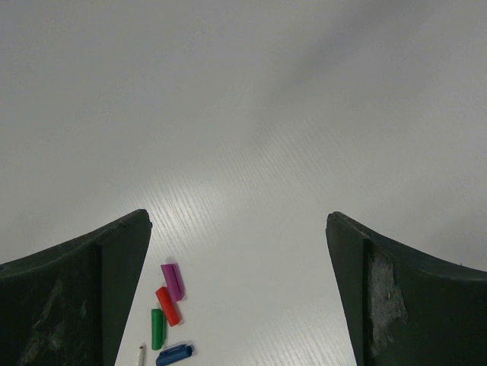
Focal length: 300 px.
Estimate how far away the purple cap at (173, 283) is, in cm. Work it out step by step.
Real size: about 3.9 cm
Endpoints: (168, 264), (179, 300)
Size in the image = sqrt((179 - 168)^2 + (300 - 264)^2) = 38 px
Depth = focal length * real size / size in the image = 300 * 3.9 / 38 = 30.8 cm
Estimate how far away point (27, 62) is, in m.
0.423
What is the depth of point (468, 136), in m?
0.249
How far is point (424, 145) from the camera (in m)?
0.259
